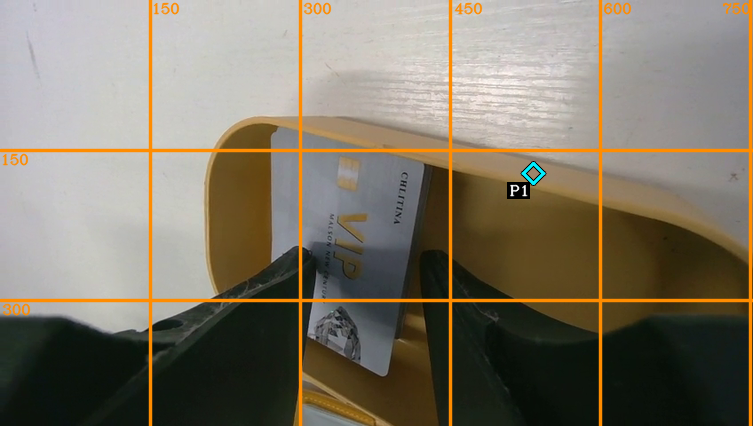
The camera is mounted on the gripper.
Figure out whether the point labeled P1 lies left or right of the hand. Right.
